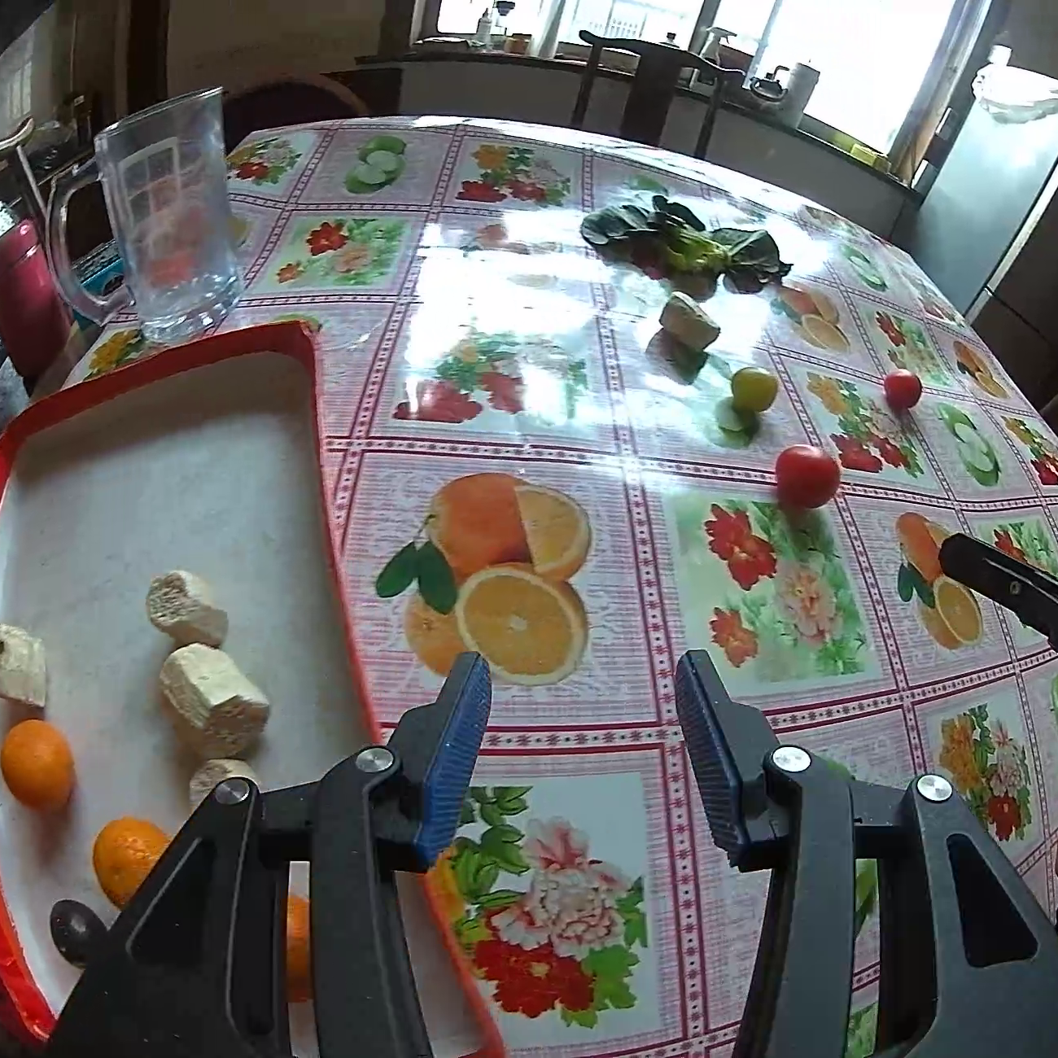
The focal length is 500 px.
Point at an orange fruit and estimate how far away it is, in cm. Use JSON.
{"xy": [526, 622], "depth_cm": 17.7}
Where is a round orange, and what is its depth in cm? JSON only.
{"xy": [296, 920], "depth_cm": 8.7}
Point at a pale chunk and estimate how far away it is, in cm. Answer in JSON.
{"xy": [220, 710], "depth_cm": 11.0}
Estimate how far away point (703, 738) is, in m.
0.091
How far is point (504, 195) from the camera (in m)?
0.342
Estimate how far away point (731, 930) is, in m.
0.128
